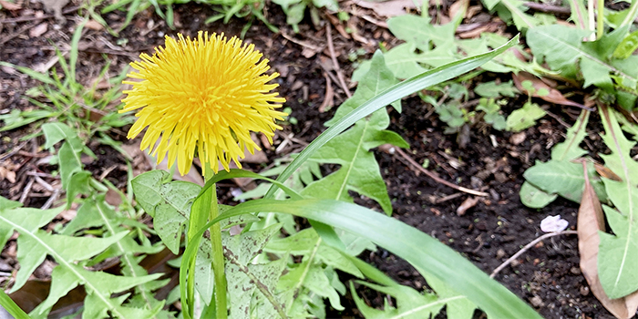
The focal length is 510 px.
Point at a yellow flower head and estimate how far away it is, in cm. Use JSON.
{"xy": [202, 100], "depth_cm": 12.1}
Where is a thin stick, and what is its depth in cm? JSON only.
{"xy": [437, 177], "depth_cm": 21.8}
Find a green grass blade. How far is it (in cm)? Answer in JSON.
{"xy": [389, 98], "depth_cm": 12.4}
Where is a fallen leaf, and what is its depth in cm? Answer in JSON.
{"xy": [542, 90], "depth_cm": 22.5}
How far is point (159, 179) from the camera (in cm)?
13.9
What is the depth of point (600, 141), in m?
0.221
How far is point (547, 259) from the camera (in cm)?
19.3
